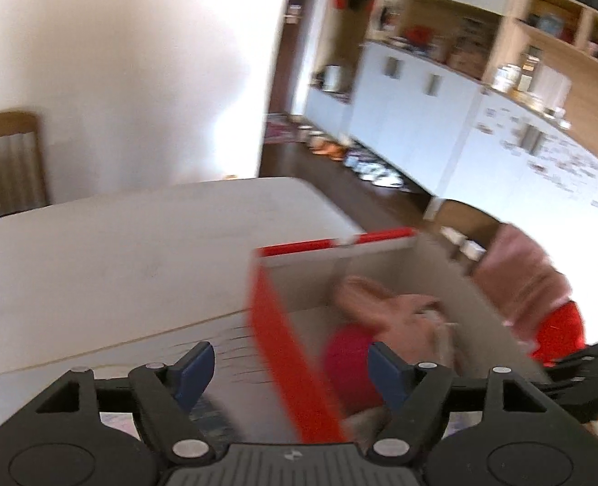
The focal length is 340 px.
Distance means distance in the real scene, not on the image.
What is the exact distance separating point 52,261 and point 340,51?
2.968 metres

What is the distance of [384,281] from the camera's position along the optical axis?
436 millimetres

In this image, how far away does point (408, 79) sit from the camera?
6.577 feet

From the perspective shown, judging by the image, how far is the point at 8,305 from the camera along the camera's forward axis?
304 millimetres

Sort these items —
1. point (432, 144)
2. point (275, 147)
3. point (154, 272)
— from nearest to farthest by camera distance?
point (154, 272) < point (432, 144) < point (275, 147)

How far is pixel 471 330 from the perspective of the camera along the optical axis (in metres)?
0.327

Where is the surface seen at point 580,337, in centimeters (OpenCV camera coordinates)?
(54.4, 16.9, 47.1)

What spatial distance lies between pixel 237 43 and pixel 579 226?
1.753m

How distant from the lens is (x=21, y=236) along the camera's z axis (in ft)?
1.288

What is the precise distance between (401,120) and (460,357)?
2.105 metres

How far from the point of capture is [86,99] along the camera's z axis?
89.6cm

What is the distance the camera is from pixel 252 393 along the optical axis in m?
0.311

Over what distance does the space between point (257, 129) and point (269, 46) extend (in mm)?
356

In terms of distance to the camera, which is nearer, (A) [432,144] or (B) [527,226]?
(B) [527,226]

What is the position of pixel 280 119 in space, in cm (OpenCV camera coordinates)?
(-16.8, -116.1, 306.2)

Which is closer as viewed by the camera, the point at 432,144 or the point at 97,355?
the point at 97,355

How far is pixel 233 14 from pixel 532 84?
5.561 ft

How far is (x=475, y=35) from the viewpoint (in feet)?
5.715

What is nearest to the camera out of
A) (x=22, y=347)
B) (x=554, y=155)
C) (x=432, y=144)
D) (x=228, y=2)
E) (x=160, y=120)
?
(x=22, y=347)

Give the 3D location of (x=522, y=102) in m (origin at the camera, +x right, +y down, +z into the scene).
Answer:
(1.222, -0.792, 1.468)

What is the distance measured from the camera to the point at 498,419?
0.061 m

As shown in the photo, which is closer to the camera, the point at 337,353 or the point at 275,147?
the point at 337,353

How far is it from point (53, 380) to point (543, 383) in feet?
1.588
